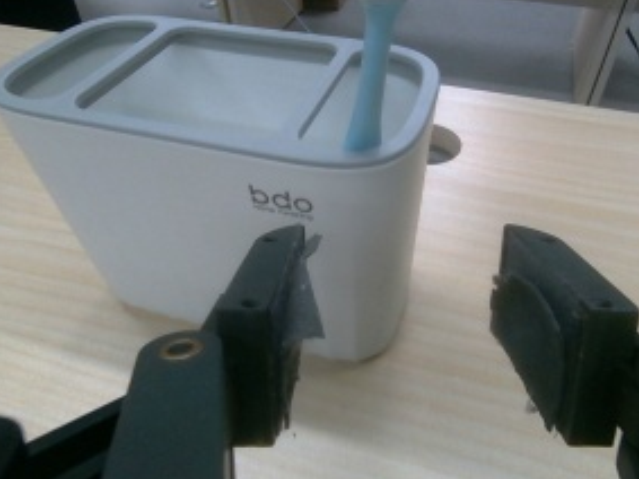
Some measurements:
Input: Length of the straight line joining point <344, 50> and the light blue toothbrush at <373, 55>? Tell me briefly.
Output: roughly 6.5 centimetres
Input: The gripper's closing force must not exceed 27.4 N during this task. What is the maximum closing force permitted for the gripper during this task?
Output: 27.4 N
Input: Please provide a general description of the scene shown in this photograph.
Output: A white container with a grey-blue rim stands on a light wooden surface, and a light blue handle rises from one of its sections. Two dark gripper fingers extend into the foreground, with the container behind them.
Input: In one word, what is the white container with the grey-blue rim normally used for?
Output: Storage
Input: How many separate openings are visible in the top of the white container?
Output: Three openings
